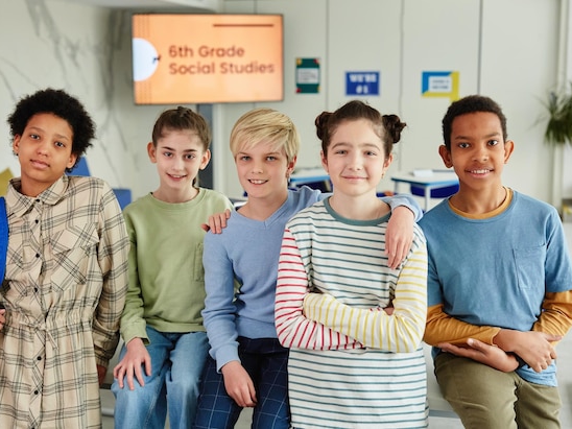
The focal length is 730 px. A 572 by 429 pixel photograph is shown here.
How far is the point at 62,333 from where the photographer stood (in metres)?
2.05

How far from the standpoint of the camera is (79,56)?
6910mm

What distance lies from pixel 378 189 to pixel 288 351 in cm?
639

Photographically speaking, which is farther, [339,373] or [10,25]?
[10,25]

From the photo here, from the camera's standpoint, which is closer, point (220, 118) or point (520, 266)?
point (520, 266)

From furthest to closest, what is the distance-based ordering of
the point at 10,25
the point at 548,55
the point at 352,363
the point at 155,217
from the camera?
the point at 548,55 → the point at 10,25 → the point at 155,217 → the point at 352,363

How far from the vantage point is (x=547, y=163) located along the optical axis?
789cm

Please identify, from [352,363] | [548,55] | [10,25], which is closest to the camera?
[352,363]

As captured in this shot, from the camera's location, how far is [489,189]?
206cm

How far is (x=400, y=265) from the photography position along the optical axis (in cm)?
183

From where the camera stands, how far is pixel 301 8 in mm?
8145

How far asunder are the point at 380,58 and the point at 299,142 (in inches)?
243

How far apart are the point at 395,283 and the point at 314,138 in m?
6.41

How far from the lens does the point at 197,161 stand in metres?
2.31

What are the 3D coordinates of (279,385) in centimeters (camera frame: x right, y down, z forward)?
(-2, 46, 196)

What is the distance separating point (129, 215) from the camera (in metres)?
2.27

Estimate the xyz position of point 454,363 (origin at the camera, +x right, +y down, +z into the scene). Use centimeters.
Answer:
(47, 41, 202)

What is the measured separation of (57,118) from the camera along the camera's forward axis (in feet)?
6.99

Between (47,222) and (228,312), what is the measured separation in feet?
1.90

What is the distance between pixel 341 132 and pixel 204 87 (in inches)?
230

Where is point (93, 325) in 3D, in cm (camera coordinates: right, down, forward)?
(-58, 33, 217)

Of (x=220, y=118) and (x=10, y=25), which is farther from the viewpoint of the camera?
(x=220, y=118)

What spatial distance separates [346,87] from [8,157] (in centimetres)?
386
